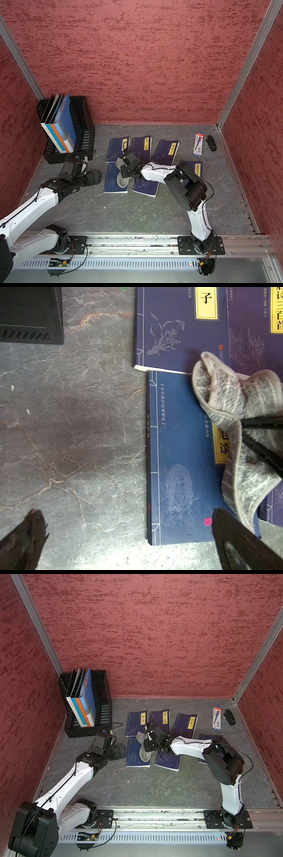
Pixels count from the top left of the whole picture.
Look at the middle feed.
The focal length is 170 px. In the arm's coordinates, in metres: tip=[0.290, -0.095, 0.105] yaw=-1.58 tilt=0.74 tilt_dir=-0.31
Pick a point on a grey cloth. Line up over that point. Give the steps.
Grey cloth: pixel (237, 417)
Going straight down, the gripper lands at: (107, 491)
Error right in the image ≈ 0.138 m
Error up in the image ≈ 0.073 m
Image right, in the arm's axes = (cos(yaw), sin(yaw)) = (cos(-1.58), sin(-1.58)) = (-0.009, -1.000)
Image up, in the arm's axes = (-sin(yaw), cos(yaw)) = (1.000, -0.009)
Move = error right × image right + error up × image up = 0.138 × (-0.009, -1.000) + 0.073 × (1.000, -0.009) = (0.072, -0.139) m
Target = tip + move = (0.290, -0.095) + (0.072, -0.139) = (0.362, -0.234) m
Distance to move = √(0.072² + (-0.139)²) = 0.157 m
Lined up to begin with (within 0.02 m)? 0.157 ≥ 0.02, so no
